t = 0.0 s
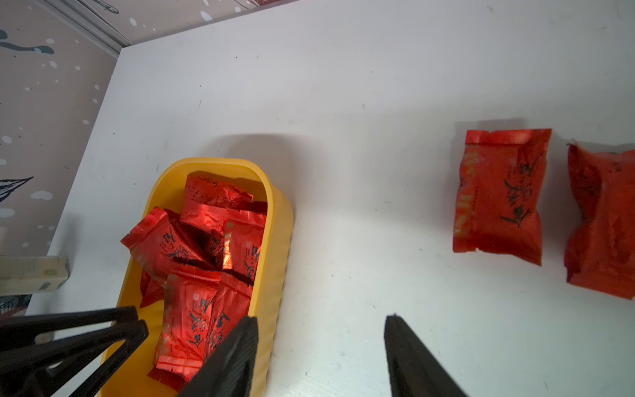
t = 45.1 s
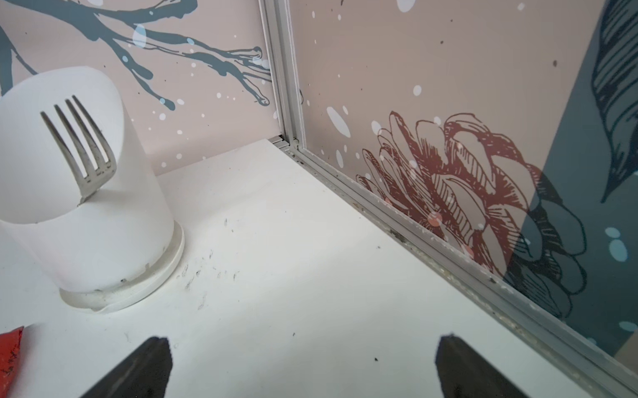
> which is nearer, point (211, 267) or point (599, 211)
Point (599, 211)
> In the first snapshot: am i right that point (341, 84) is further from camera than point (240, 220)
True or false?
True
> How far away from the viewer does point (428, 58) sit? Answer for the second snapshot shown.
About 29.4 centimetres
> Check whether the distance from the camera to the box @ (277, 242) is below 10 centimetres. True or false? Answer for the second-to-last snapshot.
False
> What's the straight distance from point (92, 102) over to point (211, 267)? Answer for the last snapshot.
About 18.8 centimetres
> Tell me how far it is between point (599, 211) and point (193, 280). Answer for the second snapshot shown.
About 34.4 centimetres
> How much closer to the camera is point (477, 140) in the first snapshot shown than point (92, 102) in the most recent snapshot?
6.1 centimetres
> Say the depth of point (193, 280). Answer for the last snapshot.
About 27.2 centimetres
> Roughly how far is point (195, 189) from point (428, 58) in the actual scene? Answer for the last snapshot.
About 34.1 centimetres
